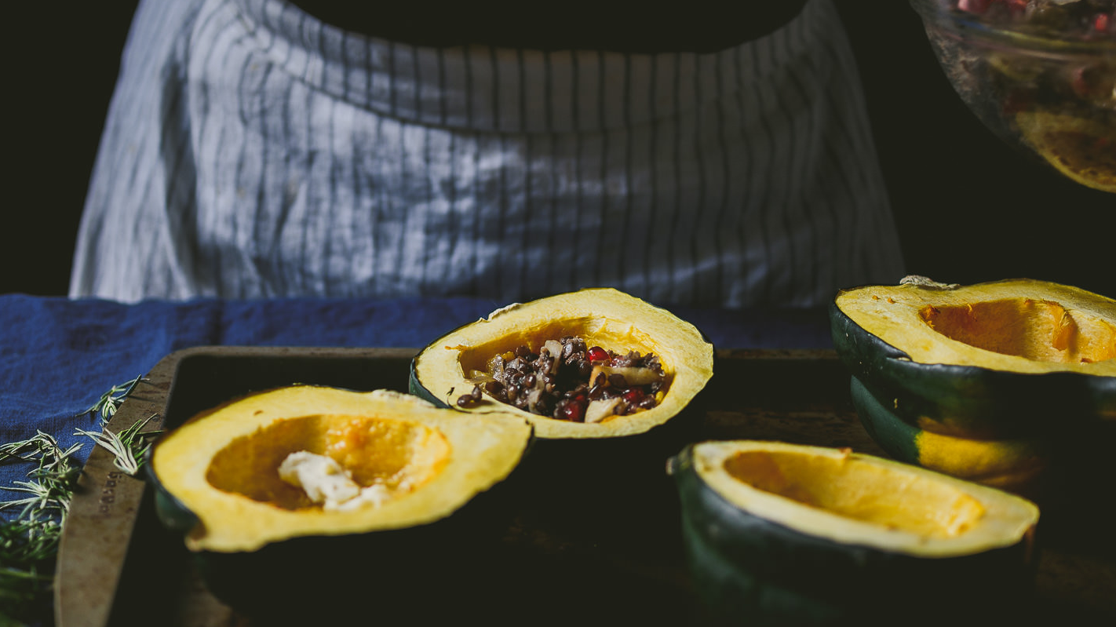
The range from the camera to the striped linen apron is 88 cm.
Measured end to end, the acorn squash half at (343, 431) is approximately 15 cm.
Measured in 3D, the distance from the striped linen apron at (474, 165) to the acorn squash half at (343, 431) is 30 cm.
